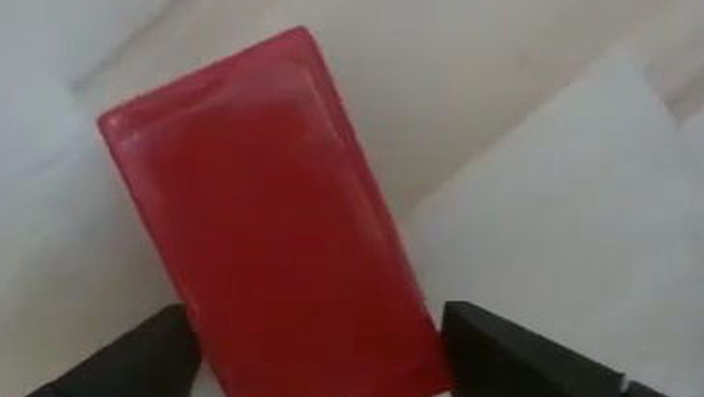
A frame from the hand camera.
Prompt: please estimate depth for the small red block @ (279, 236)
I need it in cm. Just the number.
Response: 9.1

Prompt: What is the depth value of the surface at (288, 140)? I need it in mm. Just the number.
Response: 92

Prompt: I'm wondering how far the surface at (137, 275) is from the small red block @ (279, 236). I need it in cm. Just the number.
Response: 2.9

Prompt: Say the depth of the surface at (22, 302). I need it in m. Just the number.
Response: 0.098

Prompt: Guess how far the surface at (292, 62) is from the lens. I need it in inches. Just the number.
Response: 3.6

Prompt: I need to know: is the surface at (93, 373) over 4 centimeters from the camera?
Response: Yes

